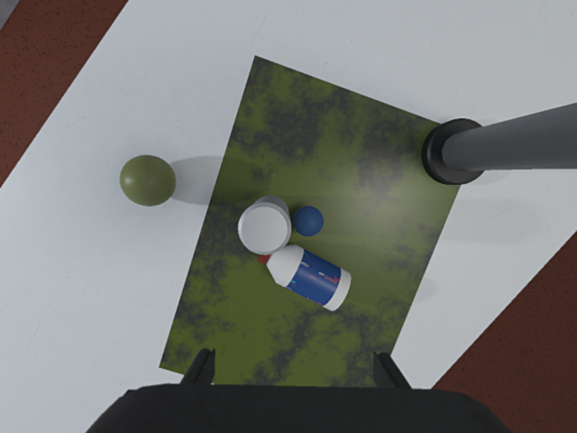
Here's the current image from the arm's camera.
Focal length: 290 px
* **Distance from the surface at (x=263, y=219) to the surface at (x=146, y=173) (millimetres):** 167
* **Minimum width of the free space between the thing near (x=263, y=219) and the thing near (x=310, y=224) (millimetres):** 6
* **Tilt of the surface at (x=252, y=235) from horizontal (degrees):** 0
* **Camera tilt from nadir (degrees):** 7
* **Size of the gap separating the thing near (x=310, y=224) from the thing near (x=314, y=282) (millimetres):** 15
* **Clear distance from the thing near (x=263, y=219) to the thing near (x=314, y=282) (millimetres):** 8
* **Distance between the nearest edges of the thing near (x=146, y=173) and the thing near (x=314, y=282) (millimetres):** 140
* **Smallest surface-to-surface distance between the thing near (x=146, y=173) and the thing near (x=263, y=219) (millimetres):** 104
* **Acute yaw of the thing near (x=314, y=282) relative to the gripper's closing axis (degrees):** 27
